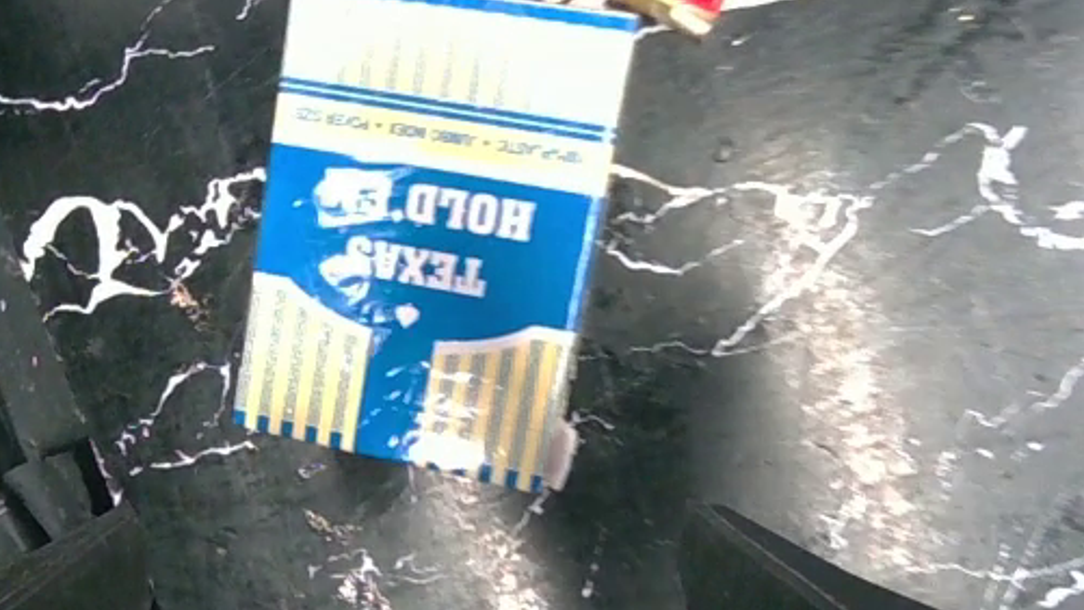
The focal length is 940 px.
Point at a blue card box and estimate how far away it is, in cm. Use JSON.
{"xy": [429, 239], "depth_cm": 18.0}
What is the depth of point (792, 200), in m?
0.186
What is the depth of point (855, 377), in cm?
18.9
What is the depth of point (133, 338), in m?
0.219
